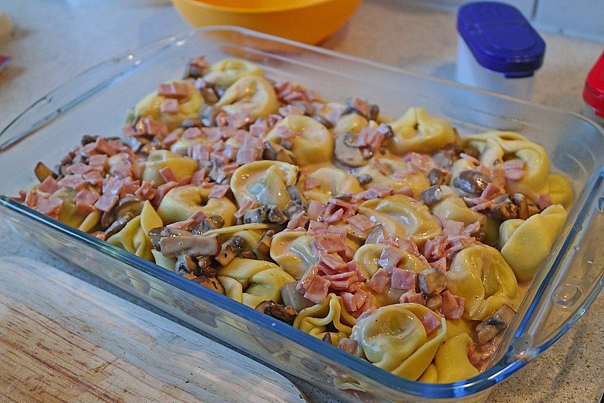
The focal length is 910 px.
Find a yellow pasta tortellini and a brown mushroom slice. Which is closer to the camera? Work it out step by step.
Yellow pasta tortellini: at (399, 339), depth ≈ 42.8 cm
Brown mushroom slice: at (190, 245), depth ≈ 47.2 cm
Comparison: 42.8 < 47.2
Closer to the camera: yellow pasta tortellini
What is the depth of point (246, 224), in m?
0.500
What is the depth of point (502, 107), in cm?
56.1
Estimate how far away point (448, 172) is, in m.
0.536
